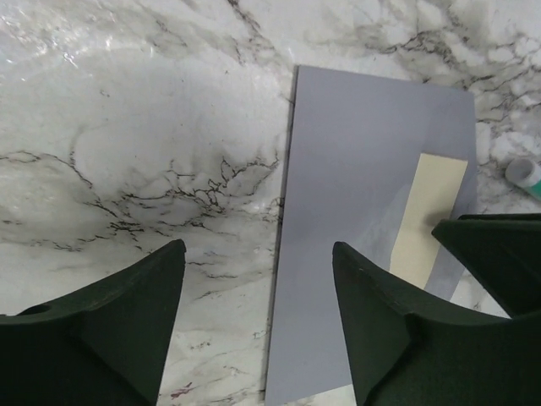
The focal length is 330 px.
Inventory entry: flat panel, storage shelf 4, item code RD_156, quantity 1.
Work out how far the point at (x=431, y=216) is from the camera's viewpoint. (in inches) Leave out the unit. 9.2
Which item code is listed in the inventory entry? The item code listed is RD_156.
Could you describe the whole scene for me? A flat grey rectangular panel rests on a white surface with dark marble-like veins, and a pale cream strip lies on top of it. Dark gripper fingers come in from the bottom of the view, and another dark, pointed shape reaches in from the right. A small grey and green object is partly visible at the right edge.
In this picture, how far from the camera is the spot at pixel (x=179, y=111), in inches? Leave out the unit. 5.9
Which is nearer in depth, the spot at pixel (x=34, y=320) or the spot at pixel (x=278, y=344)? spot at pixel (x=34, y=320)
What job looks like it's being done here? It looks like the cream strip on the grey panel is being handled, though the exact task isn't clear.
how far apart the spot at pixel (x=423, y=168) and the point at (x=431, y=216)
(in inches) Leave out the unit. 1.5
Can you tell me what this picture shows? It shows a flat grey panel with a pale cream strip on it, lying on a white marble-patterned surface, with dark gripper parts in the foreground.
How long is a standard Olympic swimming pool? 50 metres
